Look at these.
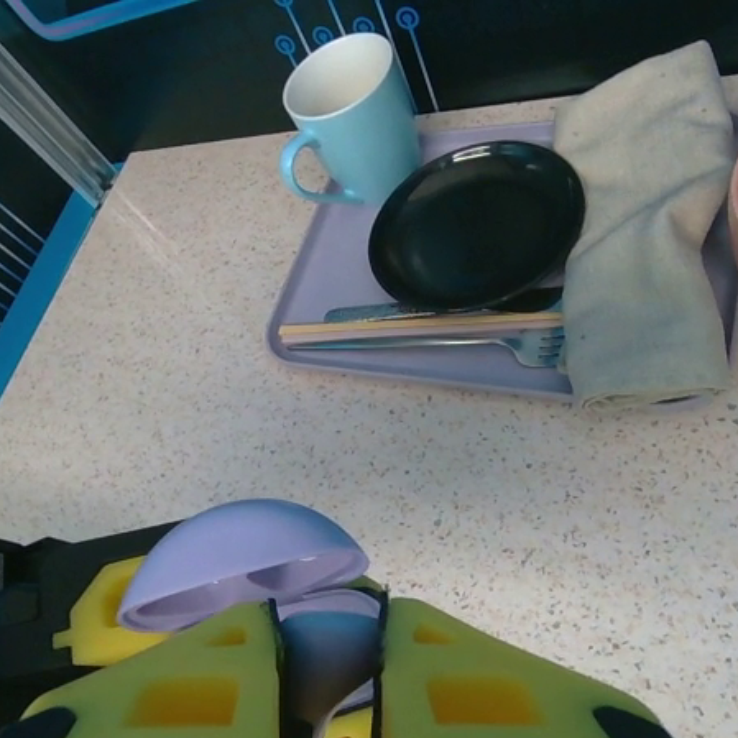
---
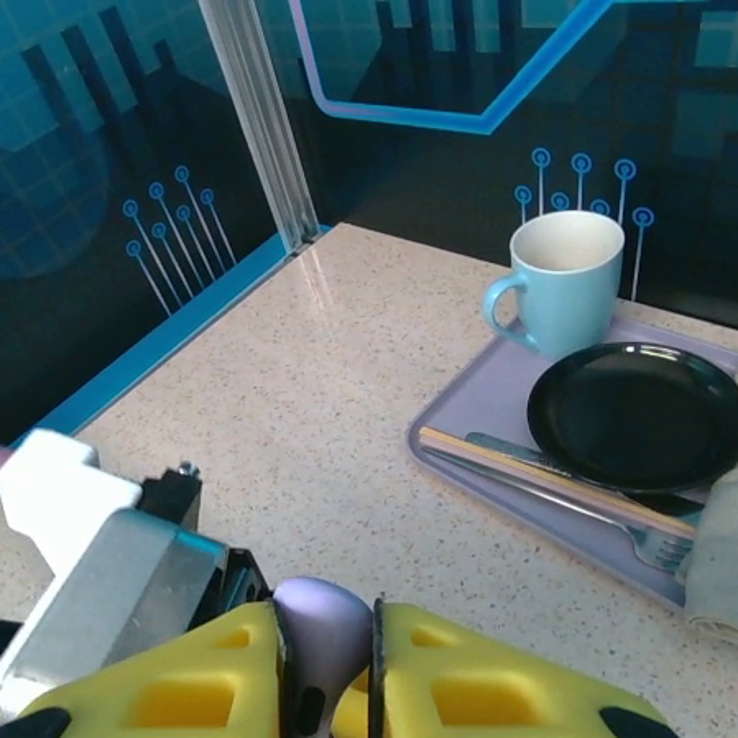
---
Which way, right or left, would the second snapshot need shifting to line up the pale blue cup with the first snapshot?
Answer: left
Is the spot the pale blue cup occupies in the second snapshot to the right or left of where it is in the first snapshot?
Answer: right
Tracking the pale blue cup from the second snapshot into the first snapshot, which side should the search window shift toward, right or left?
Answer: left
